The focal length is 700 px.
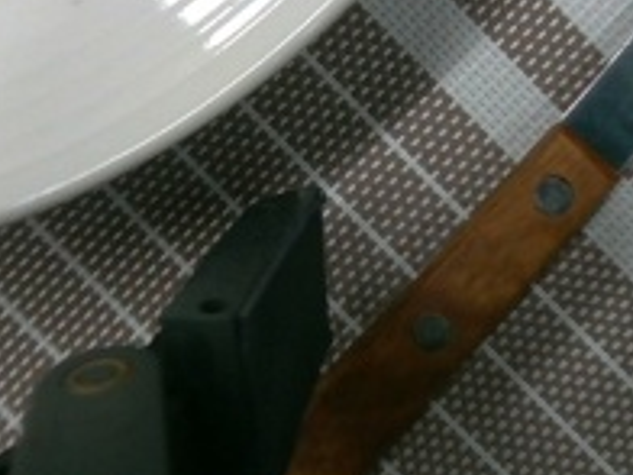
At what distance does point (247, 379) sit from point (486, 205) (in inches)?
2.01

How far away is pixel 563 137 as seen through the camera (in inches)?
3.95

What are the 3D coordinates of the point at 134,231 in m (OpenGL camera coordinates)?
(-0.029, 0.001, -0.122)

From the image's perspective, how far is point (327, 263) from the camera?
0.118 meters

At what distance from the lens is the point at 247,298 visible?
0.231 feet

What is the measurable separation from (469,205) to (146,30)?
0.180 ft

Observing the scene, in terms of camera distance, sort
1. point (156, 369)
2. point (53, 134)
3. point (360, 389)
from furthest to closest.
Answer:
point (360, 389) > point (53, 134) > point (156, 369)

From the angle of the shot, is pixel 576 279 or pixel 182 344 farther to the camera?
pixel 576 279

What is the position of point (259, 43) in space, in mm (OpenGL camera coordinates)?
(-6, 23, -83)

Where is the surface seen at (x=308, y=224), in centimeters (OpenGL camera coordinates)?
(-0.1, 0.2, -8.9)

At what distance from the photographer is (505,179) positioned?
10.4 cm

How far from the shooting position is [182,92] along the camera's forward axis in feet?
0.280

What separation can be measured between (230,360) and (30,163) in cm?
3.8

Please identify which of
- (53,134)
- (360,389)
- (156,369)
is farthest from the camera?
(360,389)

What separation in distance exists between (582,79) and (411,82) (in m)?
0.028

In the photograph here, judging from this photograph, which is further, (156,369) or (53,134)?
(53,134)

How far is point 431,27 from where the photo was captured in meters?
0.111

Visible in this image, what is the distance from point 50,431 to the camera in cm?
6.2

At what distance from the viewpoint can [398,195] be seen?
0.115 metres

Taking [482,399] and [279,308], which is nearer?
[279,308]

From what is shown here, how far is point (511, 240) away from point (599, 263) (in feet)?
0.062

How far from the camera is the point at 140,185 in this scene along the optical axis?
12.1 centimetres
